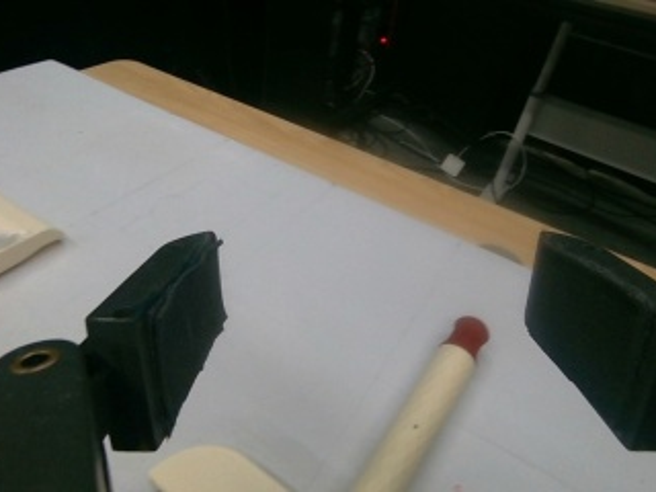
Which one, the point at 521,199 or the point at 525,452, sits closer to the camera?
the point at 525,452

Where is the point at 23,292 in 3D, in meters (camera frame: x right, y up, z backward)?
(-0.186, -0.028, -0.275)

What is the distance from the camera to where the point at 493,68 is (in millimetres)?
1555

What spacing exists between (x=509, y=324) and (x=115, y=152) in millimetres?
354

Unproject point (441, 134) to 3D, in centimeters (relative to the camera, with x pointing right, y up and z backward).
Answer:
(47.5, 46.5, -184.2)

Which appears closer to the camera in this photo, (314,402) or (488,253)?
(314,402)

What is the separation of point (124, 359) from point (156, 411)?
0.010 meters

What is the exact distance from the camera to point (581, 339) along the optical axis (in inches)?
3.25

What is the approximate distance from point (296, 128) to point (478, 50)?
133.9cm

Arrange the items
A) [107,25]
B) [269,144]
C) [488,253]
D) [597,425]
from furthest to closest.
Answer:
[107,25], [269,144], [488,253], [597,425]

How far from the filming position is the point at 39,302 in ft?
0.891

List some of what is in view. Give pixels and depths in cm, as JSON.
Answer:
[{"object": "brush handle", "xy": [419, 408], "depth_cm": 22.0}]

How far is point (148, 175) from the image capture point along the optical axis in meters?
0.380

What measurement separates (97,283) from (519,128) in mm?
1479

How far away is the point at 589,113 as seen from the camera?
1.386 m

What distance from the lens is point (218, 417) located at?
0.751ft

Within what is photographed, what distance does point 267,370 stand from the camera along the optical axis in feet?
0.827

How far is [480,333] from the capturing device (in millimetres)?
259
